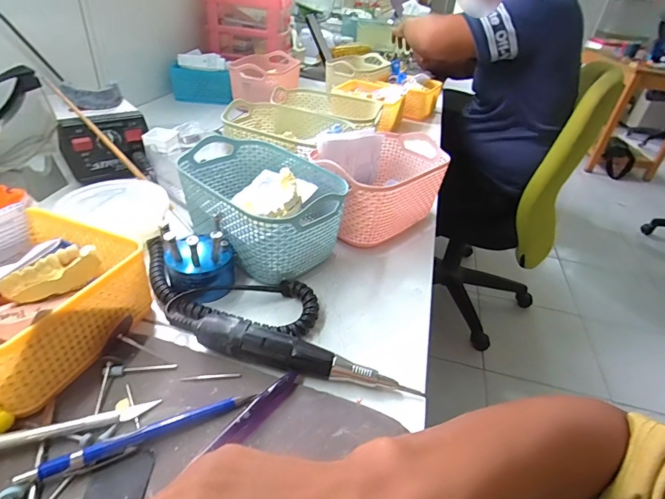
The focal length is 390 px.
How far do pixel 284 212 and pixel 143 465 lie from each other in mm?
229

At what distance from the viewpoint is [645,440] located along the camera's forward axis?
25.1cm

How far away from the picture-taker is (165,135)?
517 mm

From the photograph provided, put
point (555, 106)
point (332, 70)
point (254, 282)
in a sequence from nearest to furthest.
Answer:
point (254, 282) → point (332, 70) → point (555, 106)

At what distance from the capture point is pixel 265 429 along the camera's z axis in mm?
264

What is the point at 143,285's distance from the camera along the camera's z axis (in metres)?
0.324

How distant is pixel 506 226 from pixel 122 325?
118.5cm

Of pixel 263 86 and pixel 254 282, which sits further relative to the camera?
pixel 263 86

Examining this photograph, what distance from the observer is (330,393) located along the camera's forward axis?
0.291m

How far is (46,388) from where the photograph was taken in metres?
0.257

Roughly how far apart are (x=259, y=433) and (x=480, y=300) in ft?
4.934

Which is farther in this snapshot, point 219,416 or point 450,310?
point 450,310

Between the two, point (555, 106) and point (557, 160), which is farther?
point (555, 106)

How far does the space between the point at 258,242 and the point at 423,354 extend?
0.563ft

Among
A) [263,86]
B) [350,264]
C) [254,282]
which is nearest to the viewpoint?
[254,282]

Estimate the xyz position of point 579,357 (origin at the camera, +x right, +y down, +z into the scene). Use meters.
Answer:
(0.930, 0.407, 1.474)

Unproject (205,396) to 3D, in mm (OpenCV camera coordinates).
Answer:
(-91, 105, 280)

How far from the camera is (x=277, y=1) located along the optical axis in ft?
2.856

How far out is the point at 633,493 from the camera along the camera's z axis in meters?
0.239

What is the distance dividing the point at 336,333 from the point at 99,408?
0.595 feet

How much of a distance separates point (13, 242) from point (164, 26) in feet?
2.371

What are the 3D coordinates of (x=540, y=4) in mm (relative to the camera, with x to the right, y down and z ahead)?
(505, -593, 950)

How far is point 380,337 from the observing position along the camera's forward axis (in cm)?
34.4
